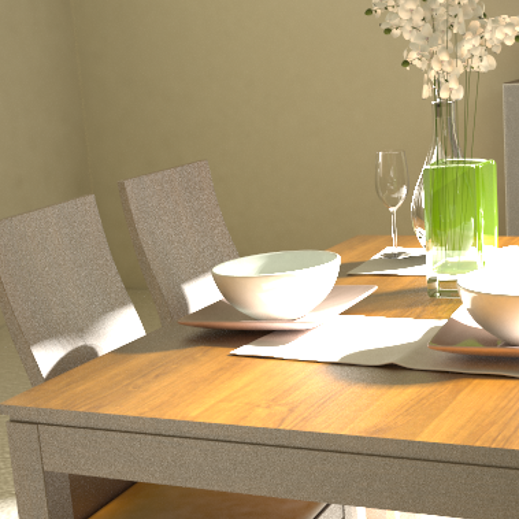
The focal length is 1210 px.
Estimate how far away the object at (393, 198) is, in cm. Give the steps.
Edges: (391, 151), (391, 257)
True size ≈ 23.4 cm
Size in pixels = 257 - 151 = 106 px
Depth = focal length · true size / size in pixels = 1210 · 23.4 / 106 = 267.1 cm
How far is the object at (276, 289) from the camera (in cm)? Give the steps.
Edges: (213, 277), (339, 271)
True size ≈ 22.8 cm
Size in pixels = √((339 - 213)² + (277 - 271)²) = 126 px
Depth = focal length · true size / size in pixels = 1210 · 22.8 / 126 = 219.0 cm
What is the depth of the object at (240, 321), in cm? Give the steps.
Edges: (178, 321), (366, 297)
True size ≈ 34.2 cm
Size in pixels = √((366 - 178)² + (321 - 297)²) = 190 px
Depth = focal length · true size / size in pixels = 1210 · 34.2 / 190 = 217.8 cm
